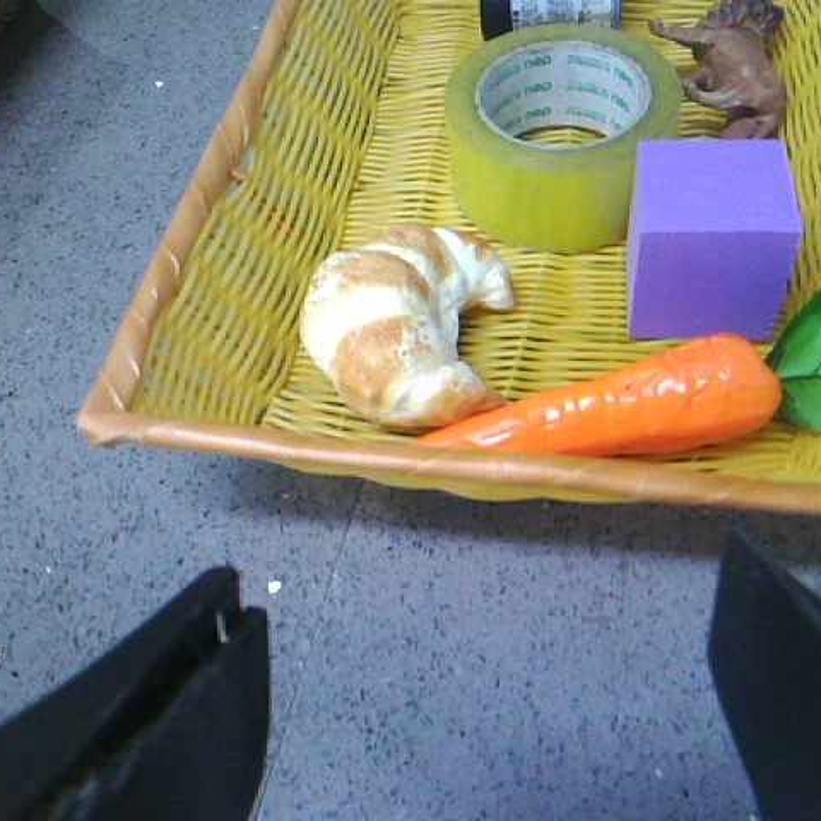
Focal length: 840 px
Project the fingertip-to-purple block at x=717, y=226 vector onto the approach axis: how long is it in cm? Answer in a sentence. In the gripper's forward direction, the gap from the tips to the purple block at x=717, y=226 measures 22.3cm.
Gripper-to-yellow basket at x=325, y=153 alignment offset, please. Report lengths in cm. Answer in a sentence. In the wrist camera view, aligning the jaws with the yellow basket at x=325, y=153 takes a move of 7.6cm to the left and 3.4cm up.
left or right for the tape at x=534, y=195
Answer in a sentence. Relative to my fingers, the tape at x=534, y=195 is on my right.
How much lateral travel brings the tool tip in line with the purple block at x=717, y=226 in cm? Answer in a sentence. To line the gripper up with the purple block at x=717, y=226, it needs to move 9.0cm to the right.
